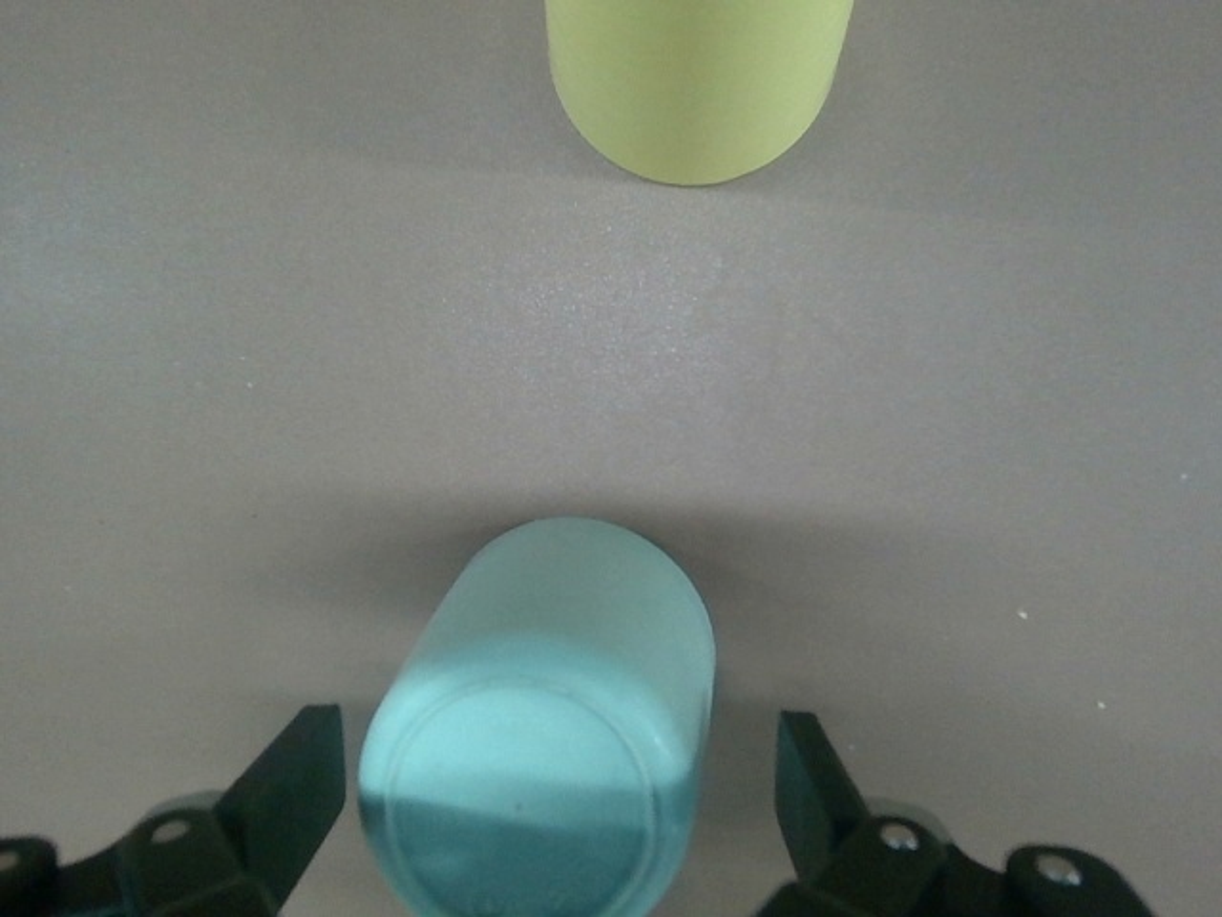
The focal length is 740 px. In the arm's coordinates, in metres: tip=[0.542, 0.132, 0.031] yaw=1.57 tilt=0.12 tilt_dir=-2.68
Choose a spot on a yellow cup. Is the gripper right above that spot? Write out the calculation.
Yellow cup: pixel (690, 90)
Spot straight below the gripper: (567, 730)
Gap right in the image ≈ 0.029 m
Gap up in the image ≈ 0.137 m
Image right, in the arm's axes = (cos(yaw), sin(yaw)) = (cos(1.57), sin(1.57)) = (0.001, 1.000)
Image up, in the arm's axes = (-sin(yaw), cos(yaw)) = (-1.000, 0.001)
Move = gap right × image right + gap up × image up = 0.029 × (0.001, 1.000) + 0.137 × (-1.000, 0.001) = (-0.137, 0.029) m
Goal = tip + move = (0.542, 0.132) + (-0.137, 0.029) = (0.405, 0.161) m
Distance to move = √((-0.137)² + 0.029²) = 0.140 m
Lined up (within 0.02 m)? 0.140 ≥ 0.02, so no
